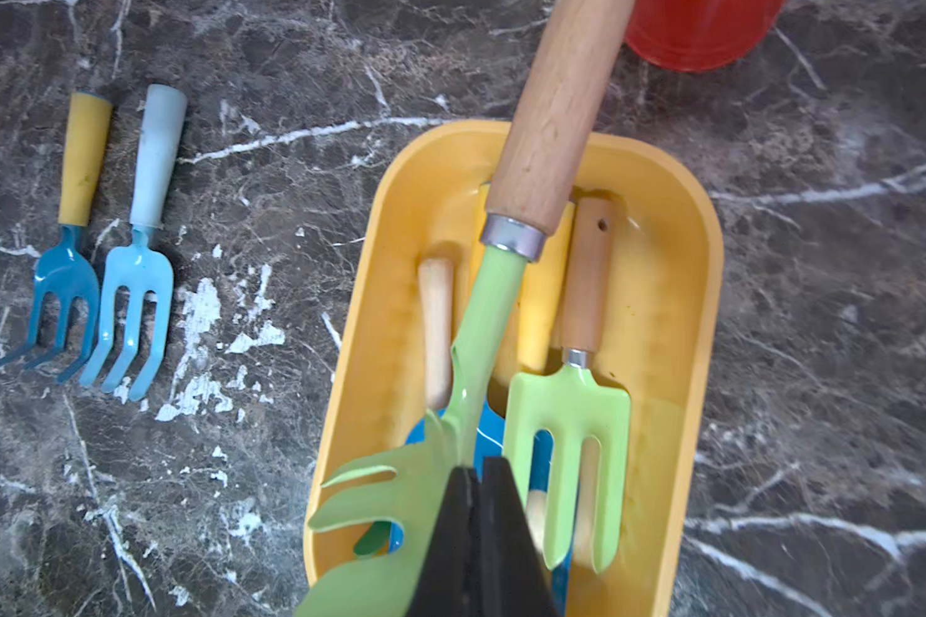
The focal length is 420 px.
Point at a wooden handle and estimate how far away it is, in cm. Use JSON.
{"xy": [593, 5], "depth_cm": 12.0}
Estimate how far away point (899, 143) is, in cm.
22.2
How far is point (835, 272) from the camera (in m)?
0.22
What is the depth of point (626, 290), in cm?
24.5
